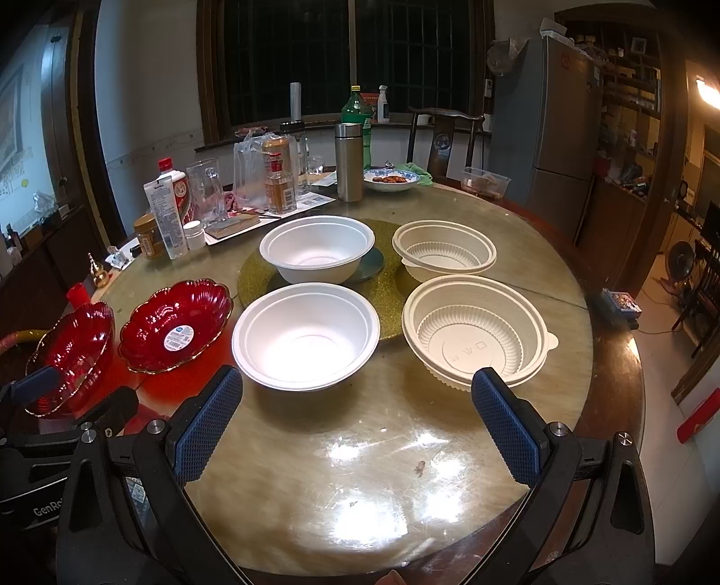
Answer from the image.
Q: the depth at the round desk near (450, 451) (cm)?
A: 21 cm.
Q: What's nearer the camera in this picture, the spot at pixel (550, 154) or the gold glitter mat near (252, 275)?
A: The gold glitter mat near (252, 275).
Q: What's the distance from my viewpoint to the spot at pixel (155, 393) (cm)?
A: 25 cm.
Q: How far would I have to move to get from the round desk near (450, 451) to the spot at pixel (550, 154) in a straight line (cm)?
A: 156 cm.
Q: Measure the gold glitter mat near (252, 275) to the spot at pixel (205, 141), straight line. I need it in cm.
A: 145 cm.
Q: Quick one: depth of the spot at pixel (563, 114) (cm)?
A: 93 cm.
Q: Based on this photo, what's the distance between the spot at pixel (154, 145) and the spot at pixel (563, 114) (cm)?
A: 238 cm.
